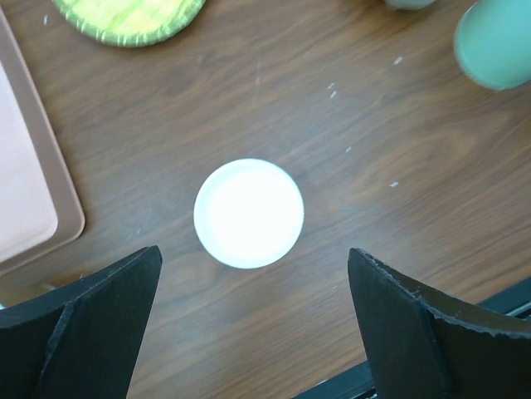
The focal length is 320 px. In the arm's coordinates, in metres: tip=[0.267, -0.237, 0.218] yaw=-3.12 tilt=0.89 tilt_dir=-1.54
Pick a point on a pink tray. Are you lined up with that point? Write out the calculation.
Pink tray: at (41, 214)
Where the gripper would land if lowered vertically: (259, 239)
Offset right in the image ≈ -0.227 m
Offset up in the image ≈ 0.019 m
Image right, in the arm's axes = (cos(yaw), sin(yaw)) = (cos(-3.12), sin(-3.12)) = (-1.000, -0.022)
Image up, in the arm's axes = (-sin(yaw), cos(yaw)) = (0.022, -1.000)
Move = offset right × image right + offset up × image up = -0.227 × (-1.000, -0.022) + 0.019 × (0.022, -1.000) = (0.227, -0.014) m
Goal = tip + move = (0.267, -0.237) + (0.227, -0.014) = (0.494, -0.251) m
Length of the move = √(0.227² + (-0.014)²) = 0.227 m
Lined up (within 0.02 m)? 0.227 ≥ 0.02, so no
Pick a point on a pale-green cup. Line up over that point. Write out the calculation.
Pale-green cup: at (493, 33)
Where the gripper would land if lowered vertically: (259, 239)
Offset right in the image ≈ 0.228 m
Offset up in the image ≈ 0.201 m
Image right, in the arm's axes = (cos(yaw), sin(yaw)) = (cos(-3.12), sin(-3.12)) = (-1.000, -0.022)
Image up, in the arm's axes = (-sin(yaw), cos(yaw)) = (0.022, -1.000)
Move = offset right × image right + offset up × image up = 0.228 × (-1.000, -0.022) + 0.201 × (0.022, -1.000) = (-0.224, -0.206) m
Goal = tip + move = (0.267, -0.237) + (-0.224, -0.206) = (0.043, -0.443) m
Length of the move = √((-0.224)² + (-0.206)²) = 0.304 m
Lined up already (within 0.02 m)? 0.304 ≥ 0.02, so no
